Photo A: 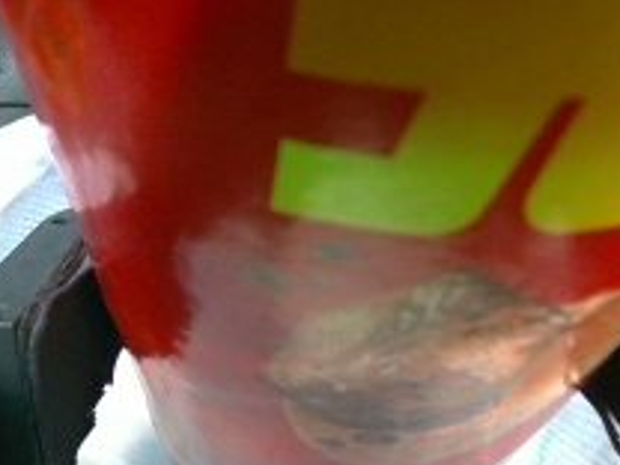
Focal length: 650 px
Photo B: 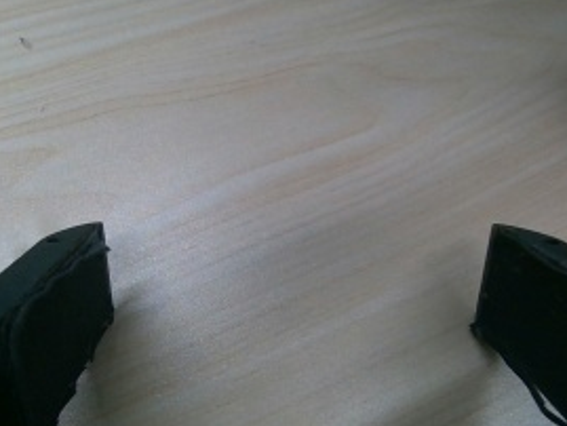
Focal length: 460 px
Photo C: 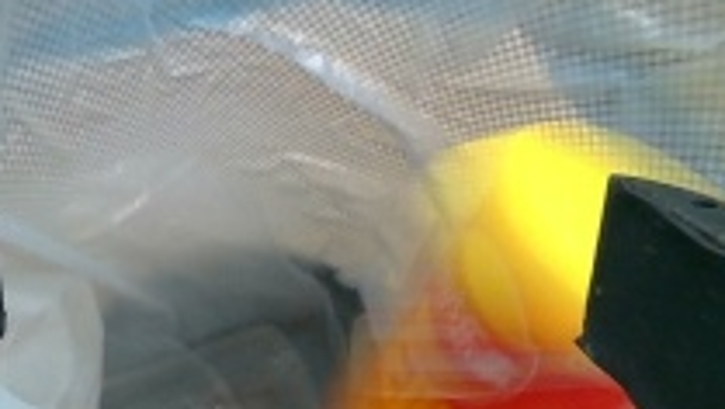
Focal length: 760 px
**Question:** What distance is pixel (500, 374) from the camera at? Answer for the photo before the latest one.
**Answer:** 9.9 cm

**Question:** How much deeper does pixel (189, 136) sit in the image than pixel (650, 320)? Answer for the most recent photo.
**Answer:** 16.8 cm

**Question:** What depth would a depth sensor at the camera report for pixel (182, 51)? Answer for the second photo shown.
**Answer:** 14.4 cm

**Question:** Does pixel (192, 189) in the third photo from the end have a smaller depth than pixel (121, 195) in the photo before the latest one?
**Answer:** yes

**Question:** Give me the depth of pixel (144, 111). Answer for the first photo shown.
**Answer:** 4.1 cm

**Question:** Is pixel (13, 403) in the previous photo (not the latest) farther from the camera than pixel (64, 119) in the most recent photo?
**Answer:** no

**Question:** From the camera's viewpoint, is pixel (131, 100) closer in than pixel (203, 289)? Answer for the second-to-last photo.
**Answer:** no

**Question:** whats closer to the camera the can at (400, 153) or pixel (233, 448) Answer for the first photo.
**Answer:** the can at (400, 153)

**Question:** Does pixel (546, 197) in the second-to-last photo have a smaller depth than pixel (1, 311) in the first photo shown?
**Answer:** no

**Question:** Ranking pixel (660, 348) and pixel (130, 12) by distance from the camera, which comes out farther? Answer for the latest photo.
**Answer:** pixel (130, 12)

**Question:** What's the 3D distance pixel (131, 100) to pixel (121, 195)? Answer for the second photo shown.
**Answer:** 3.3 cm

